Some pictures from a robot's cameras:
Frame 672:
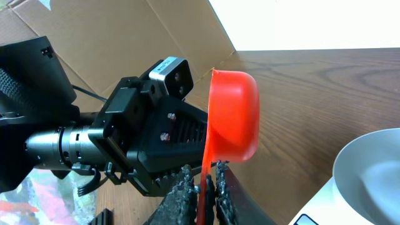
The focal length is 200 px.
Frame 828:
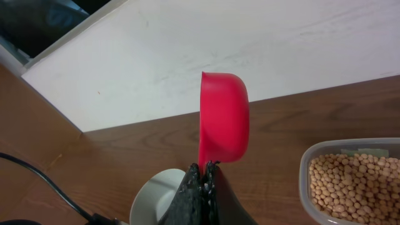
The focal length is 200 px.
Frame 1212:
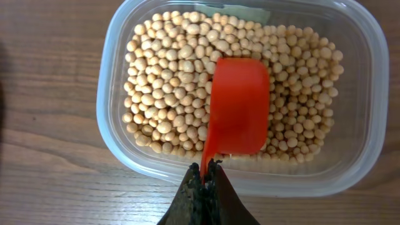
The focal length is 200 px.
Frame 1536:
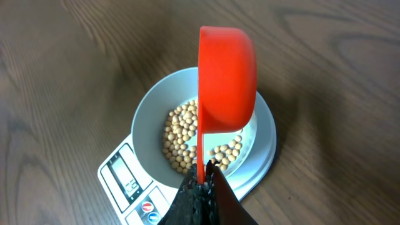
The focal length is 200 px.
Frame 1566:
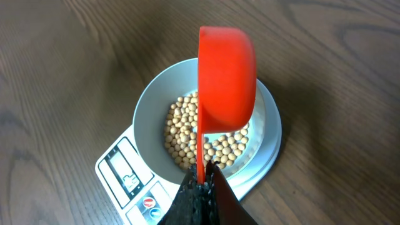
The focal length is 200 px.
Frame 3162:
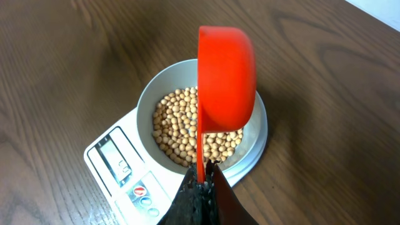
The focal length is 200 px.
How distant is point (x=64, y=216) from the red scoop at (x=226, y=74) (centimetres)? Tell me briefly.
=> Estimated: 27.7 cm.
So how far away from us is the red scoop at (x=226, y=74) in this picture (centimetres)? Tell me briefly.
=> Maybe 9.8 cm.
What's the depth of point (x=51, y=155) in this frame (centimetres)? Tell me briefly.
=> I'd say 27.9 cm.
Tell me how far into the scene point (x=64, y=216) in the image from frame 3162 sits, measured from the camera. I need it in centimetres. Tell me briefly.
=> Around 24.8 cm.
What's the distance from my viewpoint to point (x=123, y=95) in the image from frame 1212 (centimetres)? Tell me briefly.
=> I'd say 12.8 cm.
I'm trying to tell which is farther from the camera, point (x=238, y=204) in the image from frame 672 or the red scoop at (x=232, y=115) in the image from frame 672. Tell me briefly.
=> The more distant is the red scoop at (x=232, y=115) in the image from frame 672.
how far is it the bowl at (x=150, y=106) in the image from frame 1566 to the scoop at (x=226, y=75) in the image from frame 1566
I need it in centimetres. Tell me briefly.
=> Roughly 12.2 cm in a straight line.
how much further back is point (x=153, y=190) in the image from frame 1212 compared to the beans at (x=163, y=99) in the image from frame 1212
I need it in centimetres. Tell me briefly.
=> Looks like 5.5 cm.
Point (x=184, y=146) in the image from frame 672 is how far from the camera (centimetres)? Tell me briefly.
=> It's roughly 14.6 cm from the lens.
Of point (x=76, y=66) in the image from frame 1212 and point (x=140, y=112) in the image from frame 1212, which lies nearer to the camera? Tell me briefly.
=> point (x=140, y=112) in the image from frame 1212
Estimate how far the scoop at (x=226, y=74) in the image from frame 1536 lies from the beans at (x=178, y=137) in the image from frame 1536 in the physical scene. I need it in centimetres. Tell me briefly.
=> About 13.5 cm.
